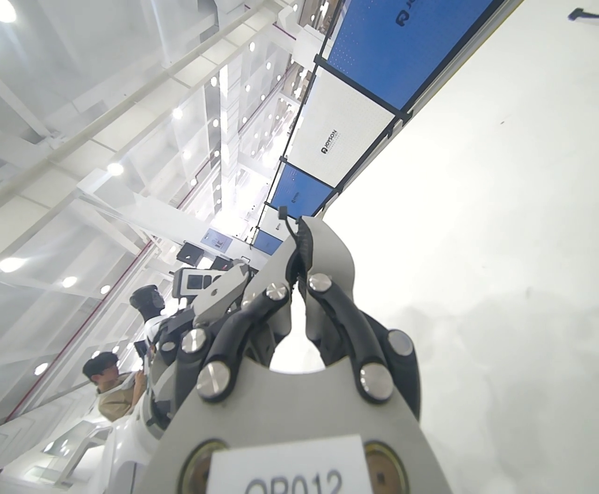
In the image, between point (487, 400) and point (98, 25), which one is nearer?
point (487, 400)

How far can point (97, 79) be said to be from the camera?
5.056 m

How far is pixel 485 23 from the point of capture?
58.96 inches

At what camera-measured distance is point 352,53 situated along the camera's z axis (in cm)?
185.6

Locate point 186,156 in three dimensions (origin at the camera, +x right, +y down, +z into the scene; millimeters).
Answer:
(-4044, -2745, 7198)

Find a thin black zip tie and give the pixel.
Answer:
(284, 215)

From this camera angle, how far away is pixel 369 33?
1726 mm

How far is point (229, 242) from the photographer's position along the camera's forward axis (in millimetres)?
5315

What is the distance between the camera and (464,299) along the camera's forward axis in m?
0.159

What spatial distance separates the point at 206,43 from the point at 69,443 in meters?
12.193

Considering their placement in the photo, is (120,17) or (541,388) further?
(120,17)

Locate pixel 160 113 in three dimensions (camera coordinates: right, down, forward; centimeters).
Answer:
(-380.4, -325.1, 554.6)

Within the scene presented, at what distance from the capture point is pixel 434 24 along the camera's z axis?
5.174 feet

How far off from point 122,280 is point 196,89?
701.5 centimetres

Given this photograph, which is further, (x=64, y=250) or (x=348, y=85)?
(x=64, y=250)

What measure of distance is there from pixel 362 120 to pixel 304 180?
1.187 m

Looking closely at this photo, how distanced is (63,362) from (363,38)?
10769mm

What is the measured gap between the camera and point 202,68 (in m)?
6.011
